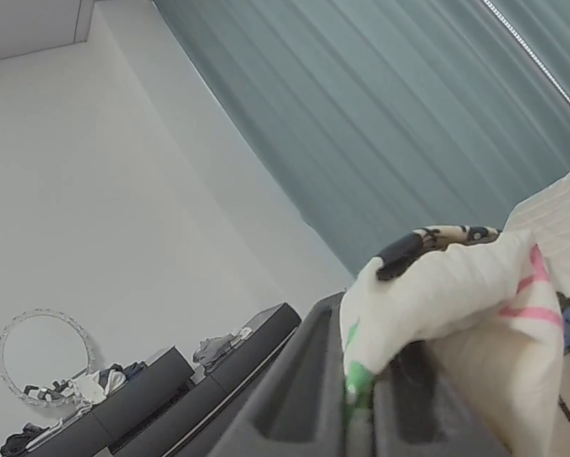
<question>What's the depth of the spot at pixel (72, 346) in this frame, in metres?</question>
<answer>Maybe 1.93 metres.</answer>
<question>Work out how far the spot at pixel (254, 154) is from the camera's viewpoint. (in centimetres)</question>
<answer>Its depth is about 246 centimetres.</answer>
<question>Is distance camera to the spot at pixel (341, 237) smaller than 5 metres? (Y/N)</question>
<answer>Y</answer>
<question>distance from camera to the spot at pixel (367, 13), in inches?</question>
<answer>The depth is 57 inches.</answer>
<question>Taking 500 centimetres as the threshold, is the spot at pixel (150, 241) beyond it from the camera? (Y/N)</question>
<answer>N</answer>
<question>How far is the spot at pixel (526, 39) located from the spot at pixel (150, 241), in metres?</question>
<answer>Straight line: 2.29 metres.</answer>
